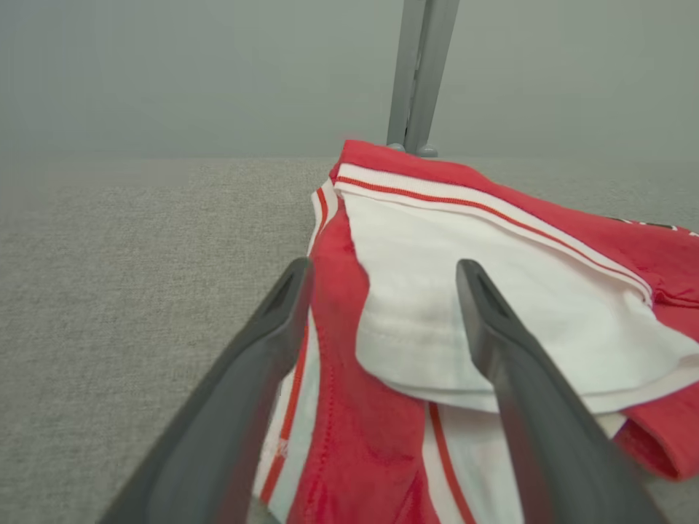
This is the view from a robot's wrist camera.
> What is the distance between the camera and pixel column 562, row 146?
63.9 cm
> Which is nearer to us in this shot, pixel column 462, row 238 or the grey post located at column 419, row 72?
Pixel column 462, row 238
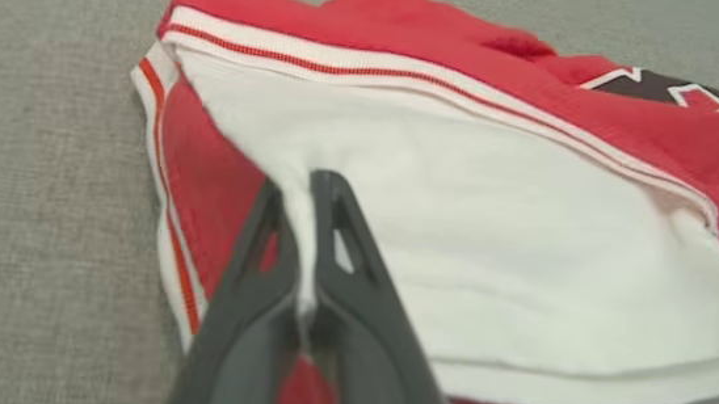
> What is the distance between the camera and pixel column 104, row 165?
18.7 cm
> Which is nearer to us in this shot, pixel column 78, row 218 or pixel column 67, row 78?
Pixel column 78, row 218
